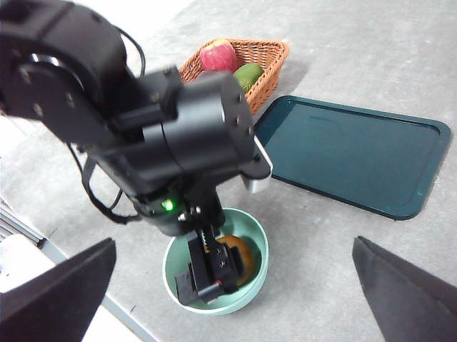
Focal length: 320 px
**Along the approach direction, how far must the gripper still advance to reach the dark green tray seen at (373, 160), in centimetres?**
29.7

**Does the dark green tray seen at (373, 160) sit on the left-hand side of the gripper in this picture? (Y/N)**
N.

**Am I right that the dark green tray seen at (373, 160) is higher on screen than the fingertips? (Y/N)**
Y.

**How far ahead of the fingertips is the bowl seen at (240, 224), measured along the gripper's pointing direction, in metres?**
0.216

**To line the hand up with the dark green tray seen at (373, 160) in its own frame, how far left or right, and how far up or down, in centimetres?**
18.3 to the right; 7.0 down

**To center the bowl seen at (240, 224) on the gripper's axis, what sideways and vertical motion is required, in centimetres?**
0.6 to the right; 11.9 down

